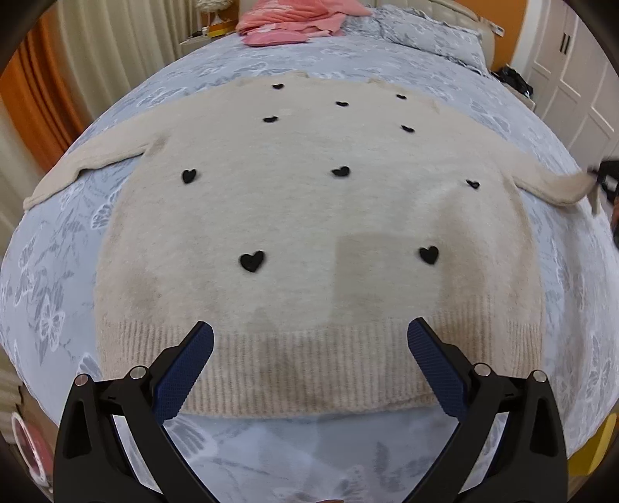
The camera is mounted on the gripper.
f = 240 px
**Question:** If you measured from the camera, would the spot at (399, 385) or the spot at (460, 282) be closer?
**Answer:** the spot at (399, 385)

**Question:** What is the distance between the camera and the cream knit sweater near (309, 216), in m? Round it.
**Answer:** around 0.19 metres

**Question:** Depth of the spot at (289, 65) from the viewer, in m? Round it.
**Answer:** around 0.42 metres

**Question:** Checking: how far is the spot at (457, 259) from my camera right now, in m? Round it.
**Answer:** around 0.17 metres

**Question:** What distance is the spot at (465, 374) from the camera at, in m? Round it.
**Answer:** around 0.06 metres

**Question:** Estimate depth: the spot at (317, 119). [m] Round it.
**Answer:** around 0.27 metres

